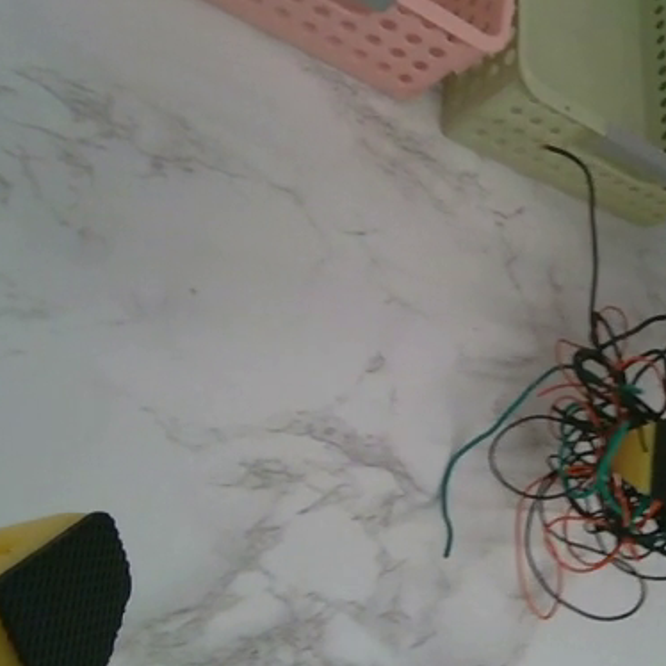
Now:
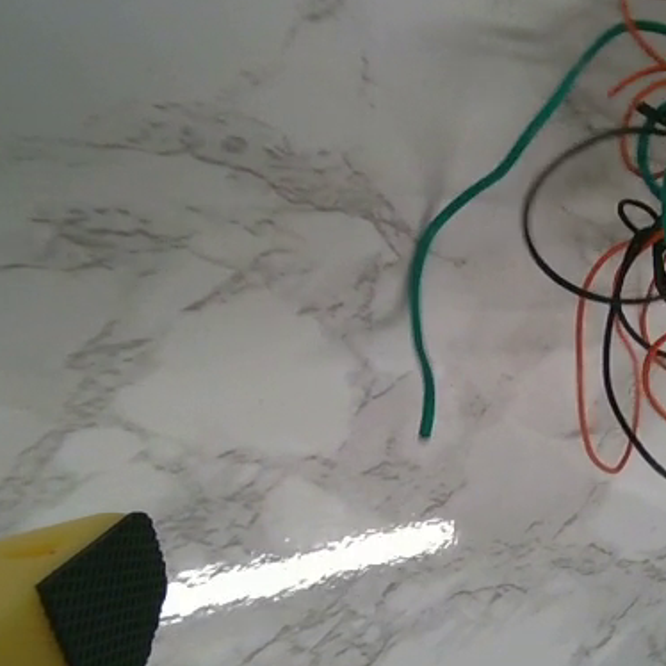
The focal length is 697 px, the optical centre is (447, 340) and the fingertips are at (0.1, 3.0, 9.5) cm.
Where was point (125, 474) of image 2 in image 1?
[260, 598]
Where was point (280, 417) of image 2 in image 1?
[338, 576]
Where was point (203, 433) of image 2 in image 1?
[299, 580]
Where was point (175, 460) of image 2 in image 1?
[284, 594]
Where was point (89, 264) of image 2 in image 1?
[260, 486]
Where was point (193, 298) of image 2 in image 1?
[303, 507]
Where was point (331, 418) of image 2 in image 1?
[364, 580]
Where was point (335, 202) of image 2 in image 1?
[374, 461]
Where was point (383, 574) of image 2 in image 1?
out of view
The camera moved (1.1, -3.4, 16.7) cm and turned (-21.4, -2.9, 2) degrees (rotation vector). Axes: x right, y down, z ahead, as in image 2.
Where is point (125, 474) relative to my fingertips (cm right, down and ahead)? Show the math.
In image 1: (260, 598)
Lens distortion: small
Without the rotation = (260, 598) rotated by (21.4, 2.9, -2) degrees = (312, 331)
Disparity in x = 312 − 125 = 187 px
Pixels from centre = 312 − 447 = -135 px
Depth = (focal length × move right − pixels from centre × move ahead) ÷ disparity = (697 × 1.1 − (-135) × 16.7) ÷ 187 = (766.7 − (-2254.5)) ÷ 187 = 3021.2 ÷ 187 = 16.2 cm
Right of the camera = (x − centre x) × depth ÷ focal length = (125 − 447) × 16.2 ÷ 697 = -7.5 cm
Down from the camera = (y − centre y) × depth ÷ focal length = (474 − 340) × 16.2 ÷ 697 = 3.1 cm
Offset = (right, down, depth) − fingertips = (-7.5, 3.1, 16.2) − (0.1, 3.0, 9.5) = (-7.6, 0.1, 6.7) cm
Between the fingers? no
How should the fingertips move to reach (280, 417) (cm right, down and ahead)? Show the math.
In image 1: (338, 576)
Lens distortion: small
Without the rotation = (338, 576) rotated by (21.4, 2.9, -2) degrees = (382, 309)
Disparity in y = 309 − 417 = -108 px
Pixels from centre = 309 − 340 = -31 px
Depth = (focal length × move down − pixels from centre × move ahead) ÷ disparity = (697 × (-3.4) − (-31) × 16.7) ÷ (-108) = (-2369.8 − (-517.7)) ÷ (-108) = -1852.1 ÷ (-108) = 17.1 cm
Right of the camera = (x − centre x) × depth ÷ focal length = (280 − 447) × 17.1 ÷ 697 = -4.1 cm
Down from the camera = (y − centre y) × depth ÷ focal length = (417 − 340) × 17.1 ÷ 697 = 1.9 cm
Offset = (right, down, depth) − fingertips = (-4.1, 1.9, 17.1) − (0.1, 3.0, 9.5) = (-4.2, -1.1, 7.6) cm
Between the fingers? no
